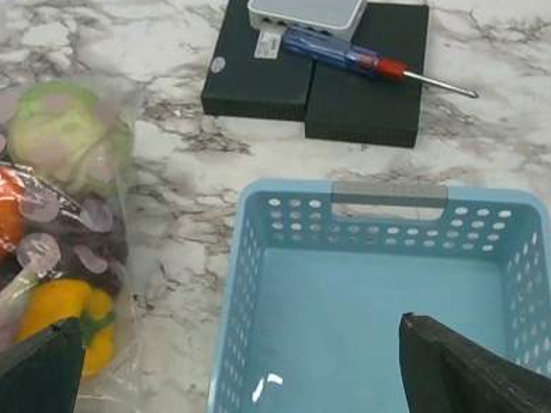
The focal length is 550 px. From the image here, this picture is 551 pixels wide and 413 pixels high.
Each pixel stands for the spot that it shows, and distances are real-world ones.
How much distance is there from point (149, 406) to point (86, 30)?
428 millimetres

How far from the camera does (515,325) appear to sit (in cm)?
39.3

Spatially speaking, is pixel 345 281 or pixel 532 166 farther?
pixel 532 166

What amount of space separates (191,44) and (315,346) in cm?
35.5

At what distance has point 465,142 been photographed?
0.507m

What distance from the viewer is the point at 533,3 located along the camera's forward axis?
59.3cm

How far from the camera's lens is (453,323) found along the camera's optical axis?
416 millimetres

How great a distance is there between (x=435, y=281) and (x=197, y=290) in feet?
0.629

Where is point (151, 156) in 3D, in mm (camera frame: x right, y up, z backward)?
(-118, 46, -527)

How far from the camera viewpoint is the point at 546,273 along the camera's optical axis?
0.350m

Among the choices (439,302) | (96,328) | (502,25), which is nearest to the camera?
(96,328)

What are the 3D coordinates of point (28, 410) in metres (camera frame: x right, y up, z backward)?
(-0.052, -0.043, -0.110)

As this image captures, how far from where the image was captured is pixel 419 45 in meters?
0.538

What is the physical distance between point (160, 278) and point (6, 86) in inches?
11.77

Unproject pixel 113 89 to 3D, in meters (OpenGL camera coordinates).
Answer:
(-0.167, 0.120, -0.576)

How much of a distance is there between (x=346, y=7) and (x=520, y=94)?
0.602 ft

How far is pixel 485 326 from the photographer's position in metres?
0.413

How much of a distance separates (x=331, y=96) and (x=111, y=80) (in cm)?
23.3

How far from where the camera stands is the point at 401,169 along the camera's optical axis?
0.498m

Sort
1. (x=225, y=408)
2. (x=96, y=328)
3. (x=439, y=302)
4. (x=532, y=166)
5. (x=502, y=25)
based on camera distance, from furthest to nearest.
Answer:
(x=502, y=25) → (x=532, y=166) → (x=439, y=302) → (x=96, y=328) → (x=225, y=408)

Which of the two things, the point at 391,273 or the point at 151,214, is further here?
the point at 151,214

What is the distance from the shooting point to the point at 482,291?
0.427 meters
